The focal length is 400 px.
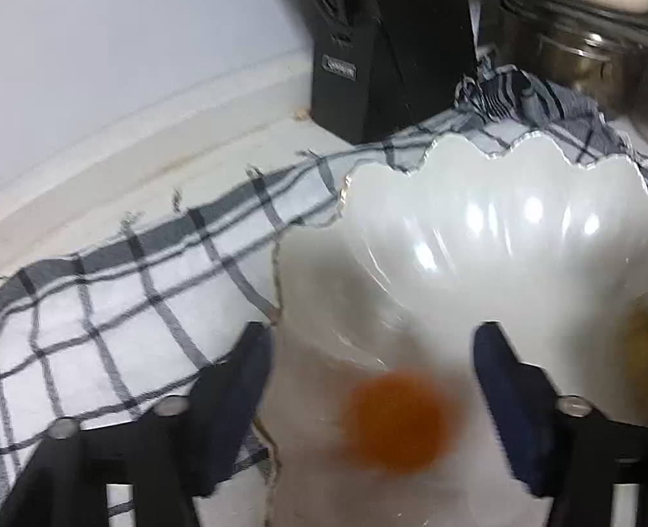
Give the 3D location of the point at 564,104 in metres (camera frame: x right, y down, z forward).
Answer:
(0.238, -0.156, 0.322)

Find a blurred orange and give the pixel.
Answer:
[398, 425]

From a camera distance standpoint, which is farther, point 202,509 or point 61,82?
point 61,82

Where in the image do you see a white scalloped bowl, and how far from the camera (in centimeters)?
(506,227), 23.1 centimeters

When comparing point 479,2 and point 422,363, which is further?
point 479,2

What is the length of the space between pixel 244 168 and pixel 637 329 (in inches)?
13.00

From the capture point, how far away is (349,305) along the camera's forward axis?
203mm

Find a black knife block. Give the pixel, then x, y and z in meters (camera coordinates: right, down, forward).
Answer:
(390, 19), at (0.046, -0.184, 0.258)

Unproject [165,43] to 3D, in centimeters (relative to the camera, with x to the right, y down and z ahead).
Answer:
(-14.4, -18.4, 28.8)

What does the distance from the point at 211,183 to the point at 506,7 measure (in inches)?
14.53

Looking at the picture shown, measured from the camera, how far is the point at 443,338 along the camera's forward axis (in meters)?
0.21

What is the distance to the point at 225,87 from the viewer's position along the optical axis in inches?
13.53

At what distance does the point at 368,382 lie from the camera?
0.602ft

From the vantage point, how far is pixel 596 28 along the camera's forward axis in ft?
0.91

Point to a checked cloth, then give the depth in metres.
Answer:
(118,291), 0.259 metres

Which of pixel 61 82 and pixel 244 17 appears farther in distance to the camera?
pixel 244 17

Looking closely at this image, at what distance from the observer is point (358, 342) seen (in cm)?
20.1

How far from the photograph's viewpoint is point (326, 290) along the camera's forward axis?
0.634ft

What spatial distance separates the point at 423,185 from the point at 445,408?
0.411 feet

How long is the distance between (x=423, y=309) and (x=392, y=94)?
0.633 ft

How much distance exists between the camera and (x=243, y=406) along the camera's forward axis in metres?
0.09
